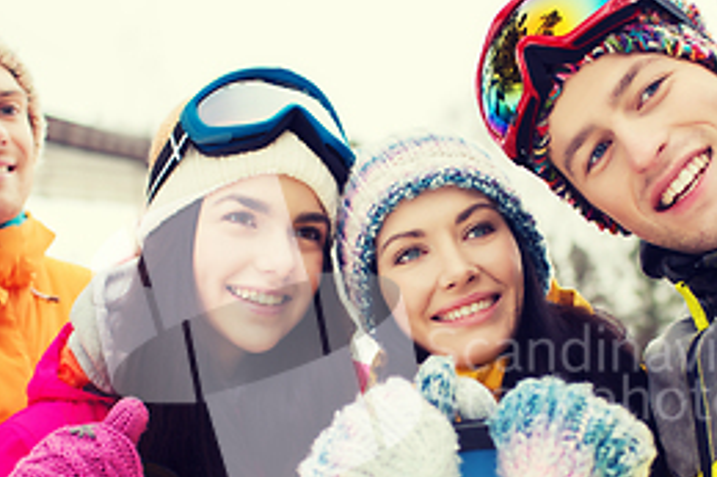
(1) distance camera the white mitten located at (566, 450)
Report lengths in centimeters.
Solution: 55.0 centimeters
